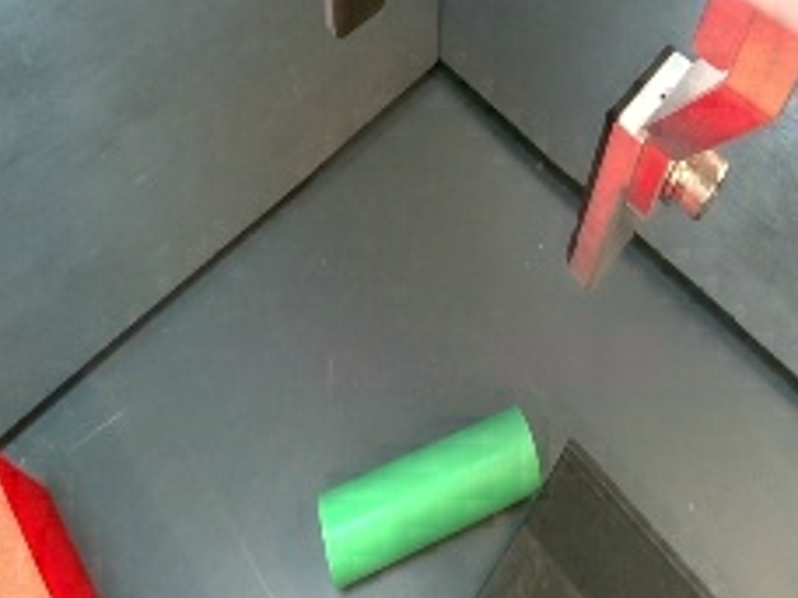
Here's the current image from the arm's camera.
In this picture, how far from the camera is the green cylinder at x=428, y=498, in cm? About 24.3 cm
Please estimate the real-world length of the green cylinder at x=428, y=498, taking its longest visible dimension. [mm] About 100 mm
